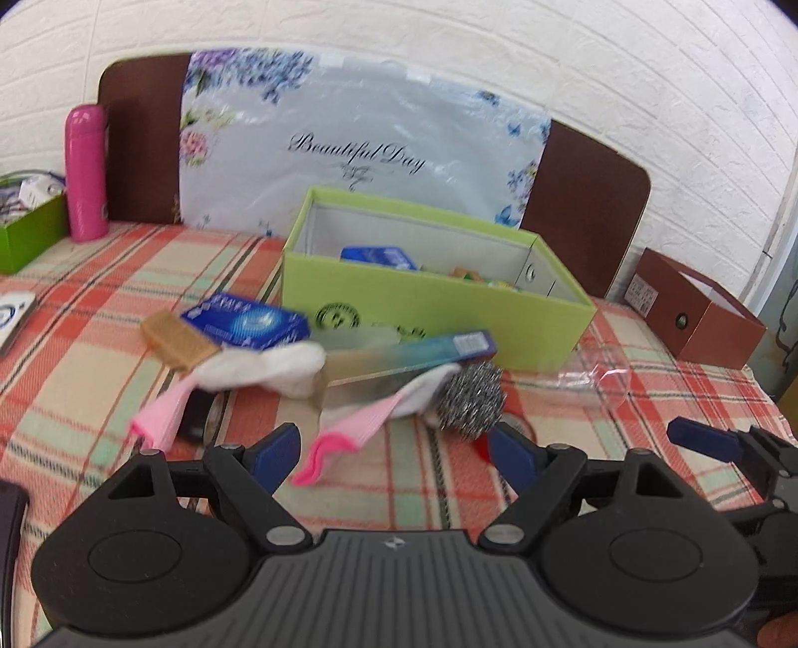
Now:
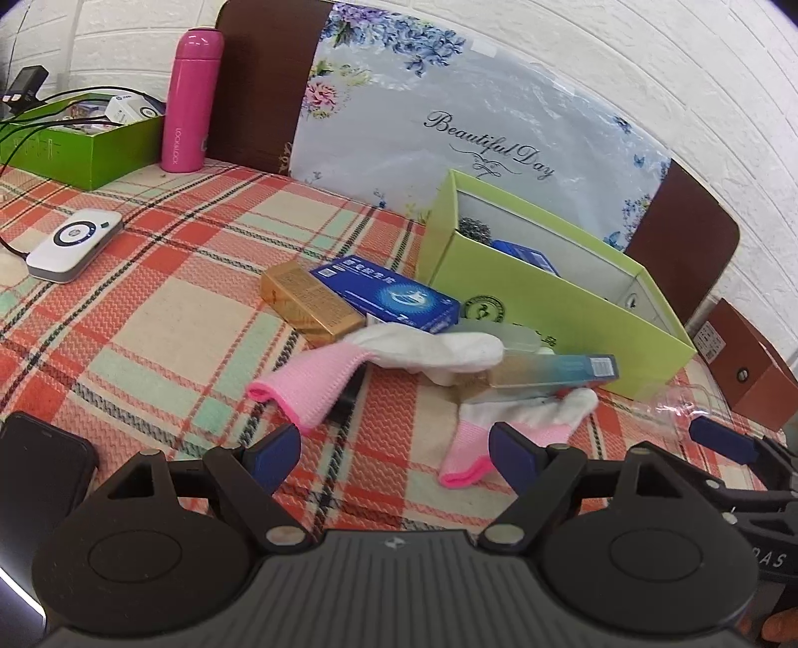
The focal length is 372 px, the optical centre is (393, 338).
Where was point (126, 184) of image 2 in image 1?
[43, 262]
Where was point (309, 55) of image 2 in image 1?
[177, 109]
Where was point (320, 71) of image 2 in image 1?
[189, 121]
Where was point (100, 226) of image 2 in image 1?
[18, 307]
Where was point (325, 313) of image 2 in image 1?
[186, 350]
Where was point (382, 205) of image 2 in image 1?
[268, 233]
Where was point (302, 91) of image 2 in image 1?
[177, 144]
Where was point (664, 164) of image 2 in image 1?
[544, 127]
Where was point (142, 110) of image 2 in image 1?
[49, 190]
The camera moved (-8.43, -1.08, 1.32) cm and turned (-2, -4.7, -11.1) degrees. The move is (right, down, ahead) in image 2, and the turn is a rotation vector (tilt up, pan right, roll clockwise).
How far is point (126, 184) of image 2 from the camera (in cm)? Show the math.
Match in image 1: (43, 262)
Lens distortion: too large to triangulate
Estimated depth ≈ 32.0 cm
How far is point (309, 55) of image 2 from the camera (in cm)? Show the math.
Match in image 1: (177, 109)
Lens distortion: too large to triangulate
Estimated depth ≈ 35.0 cm
